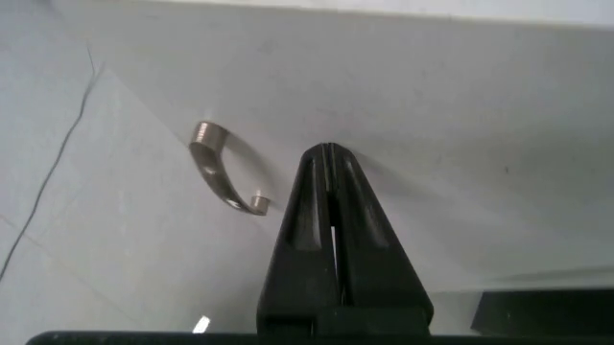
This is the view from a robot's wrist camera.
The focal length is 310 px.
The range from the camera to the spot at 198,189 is 94.3 centimetres.
